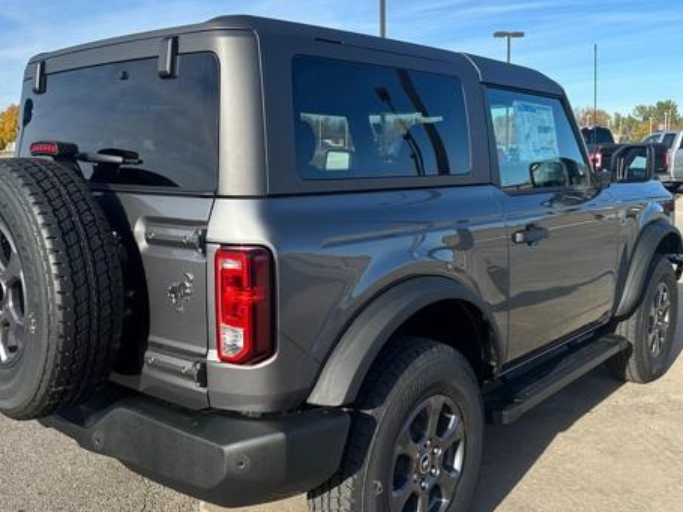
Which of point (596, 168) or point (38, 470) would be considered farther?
point (596, 168)

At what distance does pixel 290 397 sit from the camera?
7.43 feet

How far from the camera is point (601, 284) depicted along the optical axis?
4168mm

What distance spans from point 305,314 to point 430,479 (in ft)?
3.20

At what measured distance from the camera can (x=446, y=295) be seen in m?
2.70

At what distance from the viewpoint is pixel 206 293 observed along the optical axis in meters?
2.20

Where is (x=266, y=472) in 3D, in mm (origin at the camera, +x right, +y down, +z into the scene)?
(-231, 662, 2166)

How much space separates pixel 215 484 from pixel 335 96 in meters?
1.39

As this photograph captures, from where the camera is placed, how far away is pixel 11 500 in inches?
127

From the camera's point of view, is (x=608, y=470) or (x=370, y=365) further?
(x=608, y=470)

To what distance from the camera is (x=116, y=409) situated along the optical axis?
242 cm

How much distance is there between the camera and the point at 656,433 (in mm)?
4030

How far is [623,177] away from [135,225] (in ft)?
10.7

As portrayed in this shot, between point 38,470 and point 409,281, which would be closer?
point 409,281

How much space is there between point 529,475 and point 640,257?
1.76 m

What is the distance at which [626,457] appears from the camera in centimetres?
373

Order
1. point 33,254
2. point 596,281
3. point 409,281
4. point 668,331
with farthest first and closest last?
1. point 668,331
2. point 596,281
3. point 409,281
4. point 33,254

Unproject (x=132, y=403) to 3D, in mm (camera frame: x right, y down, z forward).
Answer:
(-731, 514, 2461)

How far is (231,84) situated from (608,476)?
2.67 metres

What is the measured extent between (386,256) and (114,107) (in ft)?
3.95

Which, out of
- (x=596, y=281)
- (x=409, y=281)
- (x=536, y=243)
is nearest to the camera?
(x=409, y=281)

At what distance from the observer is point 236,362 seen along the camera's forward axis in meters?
2.19

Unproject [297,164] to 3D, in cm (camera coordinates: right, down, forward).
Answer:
(-15, -31, 234)
